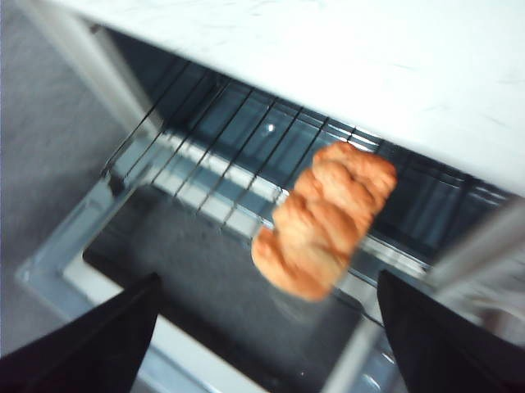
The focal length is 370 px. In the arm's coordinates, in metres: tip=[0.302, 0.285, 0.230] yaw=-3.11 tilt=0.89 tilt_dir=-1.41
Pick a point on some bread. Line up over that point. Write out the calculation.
Bread: pixel (324, 219)
Where the gripper would land: (307, 353)
Error right in the image ≈ 0.020 m
Error up in the image ≈ 0.057 m
Image right, in the arm's axes = (cos(yaw), sin(yaw)) = (cos(-3.11), sin(-3.11)) = (-1.000, -0.032)
Image up, in the arm's axes = (-sin(yaw), cos(yaw)) = (0.032, -1.000)
Move = error right × image right + error up × image up = 0.020 × (-1.000, -0.032) + 0.057 × (0.032, -1.000) = (-0.018, -0.058) m
Goal = tip + move = (0.302, 0.285) + (-0.018, -0.058) = (0.284, 0.227) m
Distance to move = √((-0.018)² + (-0.058)²) = 0.061 m
Lined up to begin with (within 0.02 m)? 0.061 ≥ 0.02, so no
